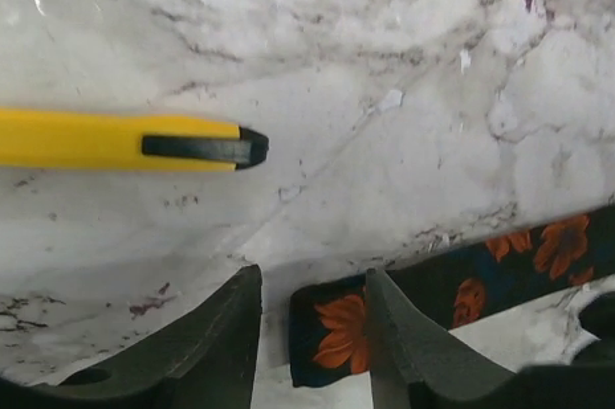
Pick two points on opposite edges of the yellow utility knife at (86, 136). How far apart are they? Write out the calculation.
Actual size ≈ 1.4 cm
Edges: (85, 168), (88, 114)
Apparent size = √((88 − 85)² + (168 − 114)²) = 54 px
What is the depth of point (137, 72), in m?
0.148
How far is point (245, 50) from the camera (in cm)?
16.4
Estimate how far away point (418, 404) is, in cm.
5.8
